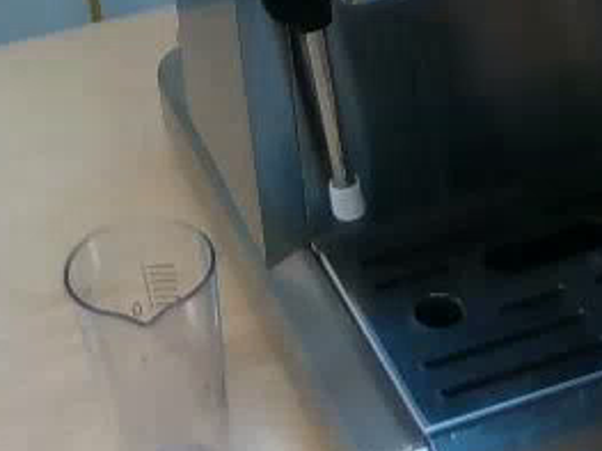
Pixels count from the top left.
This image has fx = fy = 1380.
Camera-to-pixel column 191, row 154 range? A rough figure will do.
It's roughly 658 mm from the lens.
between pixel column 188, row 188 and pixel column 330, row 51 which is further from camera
Pixel column 188, row 188 is the farther one.
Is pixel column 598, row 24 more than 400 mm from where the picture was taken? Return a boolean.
True
